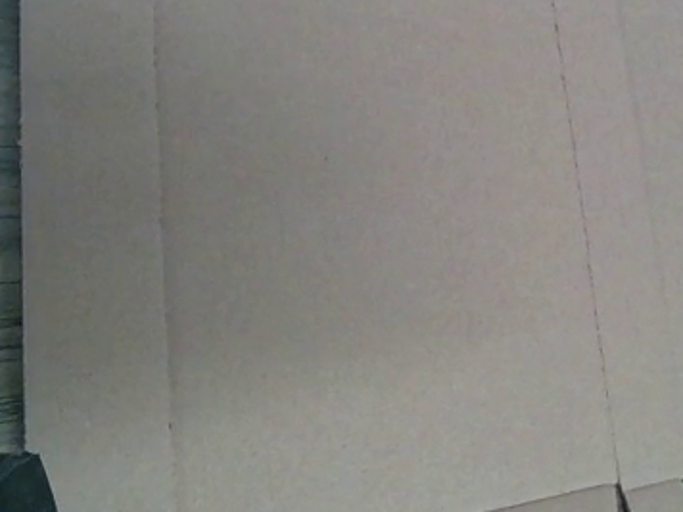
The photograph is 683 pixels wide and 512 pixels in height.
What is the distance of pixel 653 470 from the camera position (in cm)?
23.3

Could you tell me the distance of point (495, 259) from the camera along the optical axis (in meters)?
0.22

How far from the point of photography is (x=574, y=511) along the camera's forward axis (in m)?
0.22

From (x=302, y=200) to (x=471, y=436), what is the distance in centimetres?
7.9

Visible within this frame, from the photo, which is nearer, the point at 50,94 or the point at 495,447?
the point at 50,94

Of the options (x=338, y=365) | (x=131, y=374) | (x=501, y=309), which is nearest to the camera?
(x=131, y=374)

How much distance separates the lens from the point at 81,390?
0.546 feet

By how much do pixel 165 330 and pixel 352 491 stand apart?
0.06 m

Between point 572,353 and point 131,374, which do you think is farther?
point 572,353

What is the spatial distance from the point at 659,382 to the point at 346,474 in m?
0.12

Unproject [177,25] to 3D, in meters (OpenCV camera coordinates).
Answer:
(-0.041, -0.058, 0.189)

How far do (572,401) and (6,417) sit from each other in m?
0.15

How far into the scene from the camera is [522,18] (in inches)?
9.53

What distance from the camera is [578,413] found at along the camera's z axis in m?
0.22

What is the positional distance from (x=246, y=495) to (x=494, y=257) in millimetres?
96

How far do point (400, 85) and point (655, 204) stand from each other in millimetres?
105

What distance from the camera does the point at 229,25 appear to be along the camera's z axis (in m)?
0.20

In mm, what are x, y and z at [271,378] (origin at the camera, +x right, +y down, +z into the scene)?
(-17, 29, 185)

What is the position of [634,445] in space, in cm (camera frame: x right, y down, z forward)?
(9.1, 5.9, 23.1)

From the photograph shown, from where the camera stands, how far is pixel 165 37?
0.19 meters

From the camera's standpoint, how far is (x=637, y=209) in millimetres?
251

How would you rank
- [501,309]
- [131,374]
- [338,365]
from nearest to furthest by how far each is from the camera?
[131,374], [338,365], [501,309]
